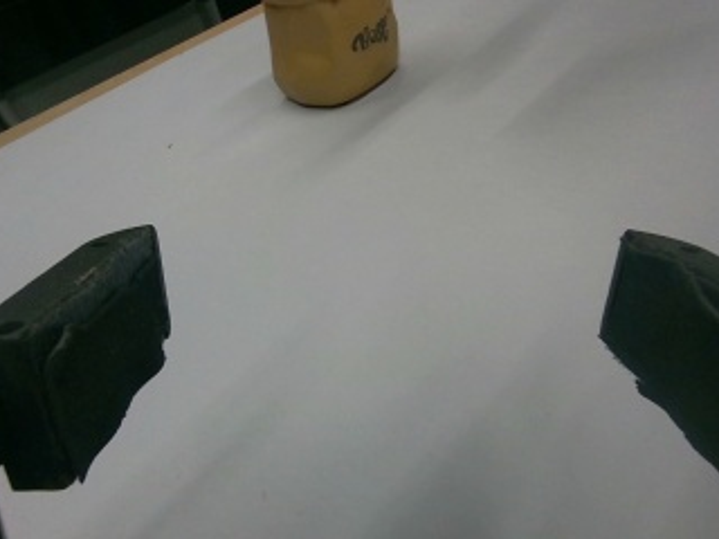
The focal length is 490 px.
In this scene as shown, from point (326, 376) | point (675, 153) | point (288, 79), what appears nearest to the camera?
point (326, 376)

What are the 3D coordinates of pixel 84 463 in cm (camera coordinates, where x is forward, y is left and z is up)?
(7.0, 4.1, -2.9)

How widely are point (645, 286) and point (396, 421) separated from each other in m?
0.086

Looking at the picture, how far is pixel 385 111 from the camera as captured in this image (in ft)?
0.949

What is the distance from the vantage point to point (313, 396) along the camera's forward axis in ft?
0.523

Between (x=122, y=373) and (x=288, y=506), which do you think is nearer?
(x=122, y=373)

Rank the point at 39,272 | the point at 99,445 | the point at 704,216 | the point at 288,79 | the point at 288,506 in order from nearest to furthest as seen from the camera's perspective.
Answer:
the point at 99,445 → the point at 288,506 → the point at 704,216 → the point at 39,272 → the point at 288,79

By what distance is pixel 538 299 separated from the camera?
171 mm

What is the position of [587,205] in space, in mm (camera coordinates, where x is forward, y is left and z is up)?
(201, -93, 26)

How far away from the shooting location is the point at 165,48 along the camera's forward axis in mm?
1662

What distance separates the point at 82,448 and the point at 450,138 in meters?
0.227

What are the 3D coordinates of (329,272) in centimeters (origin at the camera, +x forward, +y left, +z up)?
(20.0, 1.3, -0.1)

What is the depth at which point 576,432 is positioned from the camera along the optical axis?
0.446 ft

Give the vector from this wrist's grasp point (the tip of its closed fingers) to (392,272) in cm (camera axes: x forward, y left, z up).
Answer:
(8.2, -0.5, 0.1)

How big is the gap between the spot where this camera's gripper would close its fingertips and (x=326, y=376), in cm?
6.5

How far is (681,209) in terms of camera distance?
0.190 metres

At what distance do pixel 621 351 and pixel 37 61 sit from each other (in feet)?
5.865

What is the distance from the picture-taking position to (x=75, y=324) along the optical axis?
7.0 cm

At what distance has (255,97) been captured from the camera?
1.120 ft

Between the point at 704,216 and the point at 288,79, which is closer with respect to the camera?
the point at 704,216

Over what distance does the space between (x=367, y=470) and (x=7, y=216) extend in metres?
0.271

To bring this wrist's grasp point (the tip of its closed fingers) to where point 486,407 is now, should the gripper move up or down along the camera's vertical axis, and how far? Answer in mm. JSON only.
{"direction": "down", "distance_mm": 39}

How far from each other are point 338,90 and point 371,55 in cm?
2.9

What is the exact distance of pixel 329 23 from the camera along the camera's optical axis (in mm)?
269

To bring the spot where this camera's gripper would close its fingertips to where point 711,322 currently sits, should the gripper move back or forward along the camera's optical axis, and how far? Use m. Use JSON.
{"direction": "back", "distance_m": 0.040}

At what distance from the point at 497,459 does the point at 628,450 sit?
0.111ft

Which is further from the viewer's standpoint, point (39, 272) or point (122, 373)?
point (39, 272)
